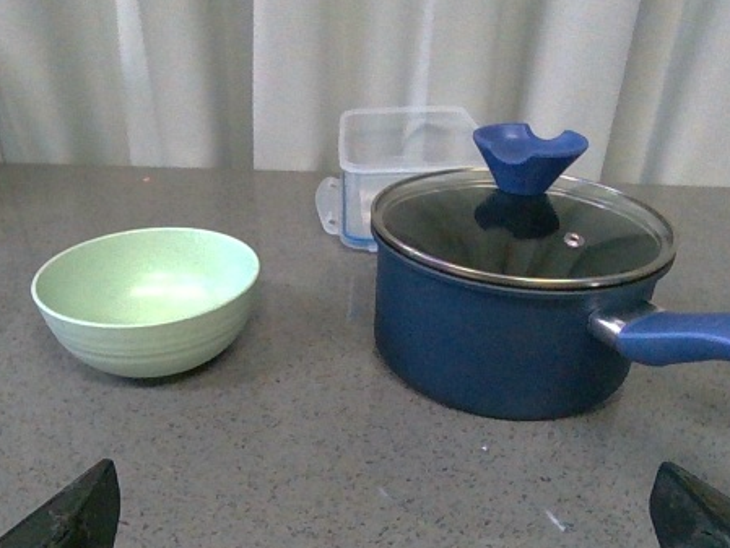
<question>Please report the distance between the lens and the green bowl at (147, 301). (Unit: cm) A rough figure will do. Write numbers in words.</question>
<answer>Forty-five centimetres</answer>
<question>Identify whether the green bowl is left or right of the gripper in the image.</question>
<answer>Left</answer>
